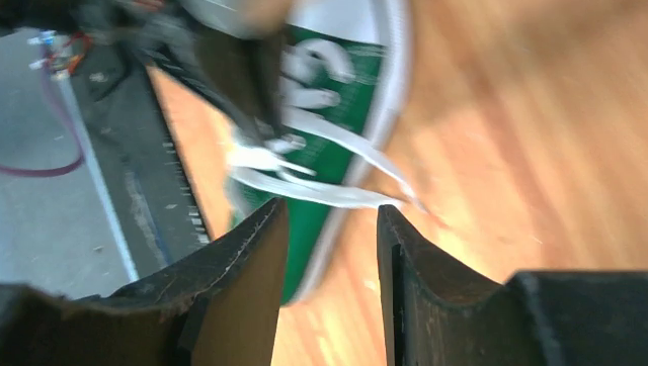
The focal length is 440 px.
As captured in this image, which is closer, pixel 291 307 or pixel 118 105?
pixel 291 307

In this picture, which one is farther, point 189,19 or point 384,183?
point 384,183

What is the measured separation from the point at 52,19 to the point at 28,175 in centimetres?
24.6

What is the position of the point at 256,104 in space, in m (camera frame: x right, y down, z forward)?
(-0.032, -0.038, 0.208)

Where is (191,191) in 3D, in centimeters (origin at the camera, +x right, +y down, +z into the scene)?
(-12.2, 0.7, 41.1)

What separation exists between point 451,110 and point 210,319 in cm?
22.5

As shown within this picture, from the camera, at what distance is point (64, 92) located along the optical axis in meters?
0.501

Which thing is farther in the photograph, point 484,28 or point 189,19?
point 484,28

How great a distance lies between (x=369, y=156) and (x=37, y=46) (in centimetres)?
46.2

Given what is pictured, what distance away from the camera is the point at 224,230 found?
392 mm

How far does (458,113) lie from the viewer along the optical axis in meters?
0.261

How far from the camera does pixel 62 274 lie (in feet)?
1.837

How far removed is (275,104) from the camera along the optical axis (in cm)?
21.4

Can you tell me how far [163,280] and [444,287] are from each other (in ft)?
0.174

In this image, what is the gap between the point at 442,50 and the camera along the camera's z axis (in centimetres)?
26.0

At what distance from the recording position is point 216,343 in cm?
7.4

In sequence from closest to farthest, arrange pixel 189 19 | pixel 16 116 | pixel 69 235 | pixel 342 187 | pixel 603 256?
pixel 189 19 < pixel 603 256 < pixel 342 187 < pixel 69 235 < pixel 16 116

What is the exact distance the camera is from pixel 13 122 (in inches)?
22.84

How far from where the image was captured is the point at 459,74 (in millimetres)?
257

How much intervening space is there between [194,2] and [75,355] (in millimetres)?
109

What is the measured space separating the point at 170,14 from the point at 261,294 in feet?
0.279

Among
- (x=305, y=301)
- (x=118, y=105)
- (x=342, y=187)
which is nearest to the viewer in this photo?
(x=342, y=187)

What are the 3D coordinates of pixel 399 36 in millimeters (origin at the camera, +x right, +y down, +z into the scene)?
(45, -87, 251)
